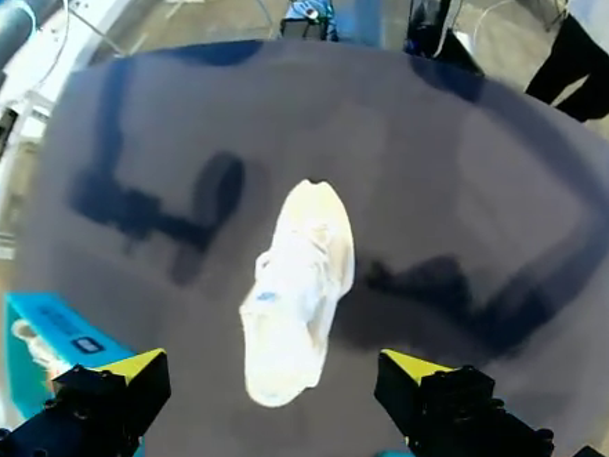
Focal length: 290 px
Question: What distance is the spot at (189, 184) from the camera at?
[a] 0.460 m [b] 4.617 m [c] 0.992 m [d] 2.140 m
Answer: [a] 0.460 m

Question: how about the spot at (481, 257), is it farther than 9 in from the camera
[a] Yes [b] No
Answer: [a] Yes

